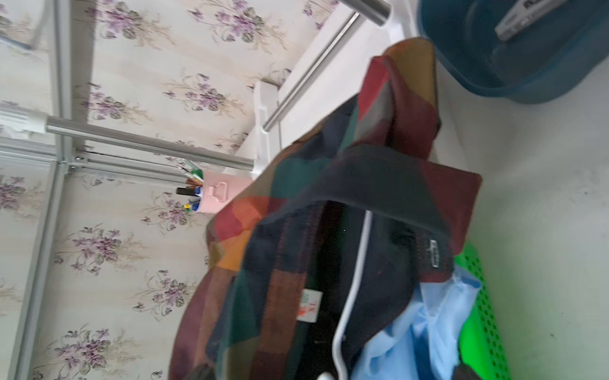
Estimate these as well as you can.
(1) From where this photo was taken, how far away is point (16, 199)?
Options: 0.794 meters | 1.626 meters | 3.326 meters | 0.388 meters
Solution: 0.794 meters
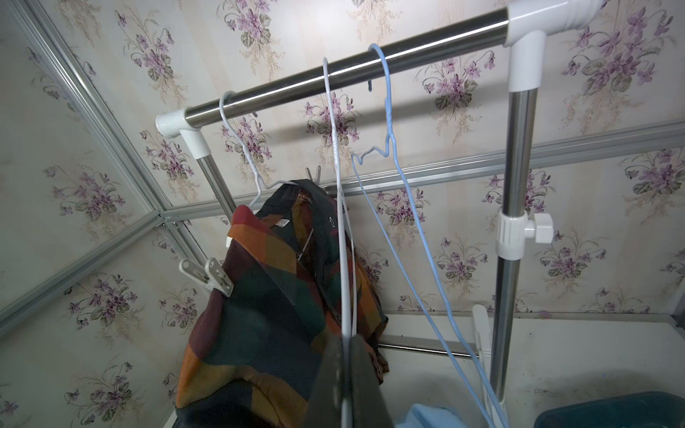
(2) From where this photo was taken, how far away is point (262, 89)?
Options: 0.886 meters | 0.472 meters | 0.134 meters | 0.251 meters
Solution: 0.251 meters
